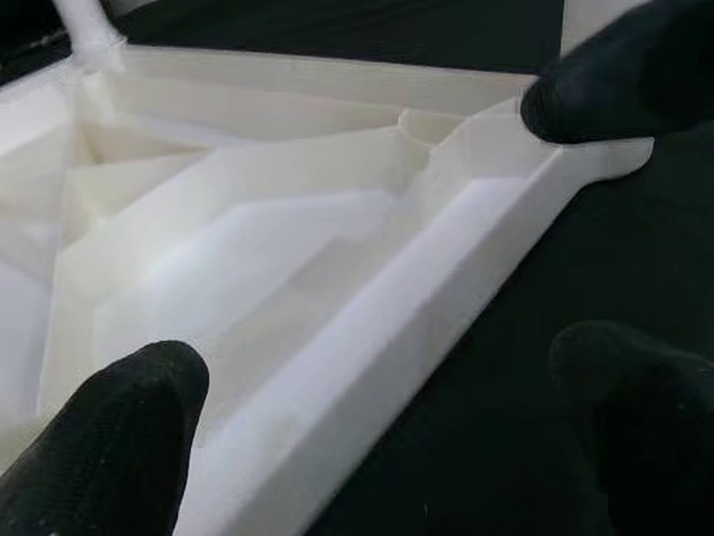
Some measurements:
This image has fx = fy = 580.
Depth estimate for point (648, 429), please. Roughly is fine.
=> 8 cm
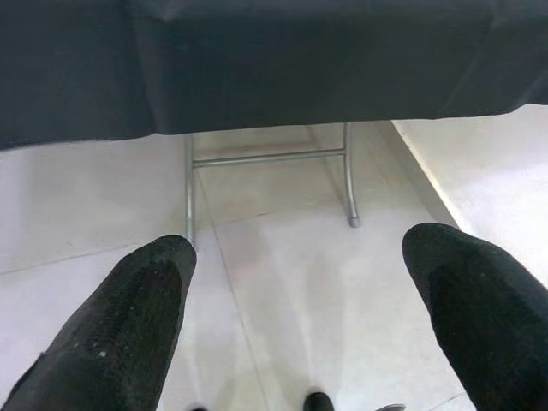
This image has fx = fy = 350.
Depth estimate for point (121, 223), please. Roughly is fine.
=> 83 cm
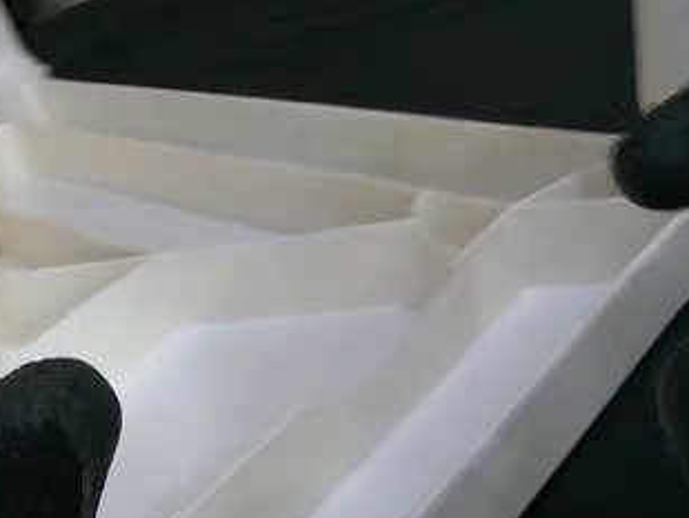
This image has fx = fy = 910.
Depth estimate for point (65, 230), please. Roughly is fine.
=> 43 cm
